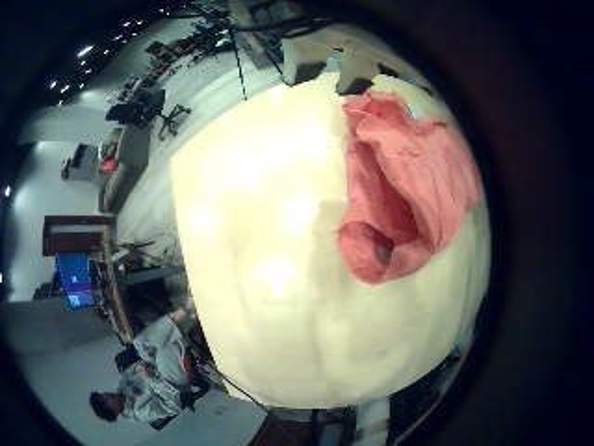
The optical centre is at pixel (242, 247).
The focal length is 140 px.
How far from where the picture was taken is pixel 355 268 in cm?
14.4

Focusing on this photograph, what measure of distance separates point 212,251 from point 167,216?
1591 millimetres

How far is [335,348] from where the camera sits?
0.568ft

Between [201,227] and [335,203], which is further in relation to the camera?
[201,227]

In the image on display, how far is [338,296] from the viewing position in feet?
0.571

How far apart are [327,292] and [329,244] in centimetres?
7.2

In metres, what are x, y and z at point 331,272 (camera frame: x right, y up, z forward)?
(0.129, -0.036, 0.179)

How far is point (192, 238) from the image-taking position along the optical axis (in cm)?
30.9

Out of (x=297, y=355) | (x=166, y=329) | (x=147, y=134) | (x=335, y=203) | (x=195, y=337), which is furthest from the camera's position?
(x=147, y=134)

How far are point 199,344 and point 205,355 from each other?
142mm

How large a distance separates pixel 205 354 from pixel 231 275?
1.511 meters

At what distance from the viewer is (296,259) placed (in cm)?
20.3

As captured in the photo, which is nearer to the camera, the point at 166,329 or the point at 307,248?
the point at 307,248

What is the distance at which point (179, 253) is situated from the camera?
1482 millimetres

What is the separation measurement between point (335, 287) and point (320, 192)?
142 millimetres

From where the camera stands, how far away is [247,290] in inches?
9.72

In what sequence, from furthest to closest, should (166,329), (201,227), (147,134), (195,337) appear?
(147,134), (195,337), (166,329), (201,227)

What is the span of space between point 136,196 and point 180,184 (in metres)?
2.680

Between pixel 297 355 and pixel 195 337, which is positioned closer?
pixel 297 355

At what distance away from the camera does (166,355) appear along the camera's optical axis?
0.732 metres

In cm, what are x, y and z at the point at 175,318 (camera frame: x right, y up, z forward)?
(-48.1, -51.0, 86.4)

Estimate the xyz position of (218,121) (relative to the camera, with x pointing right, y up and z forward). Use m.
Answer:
(-0.060, 0.309, 0.262)

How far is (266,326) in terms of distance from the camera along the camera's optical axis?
0.233 m
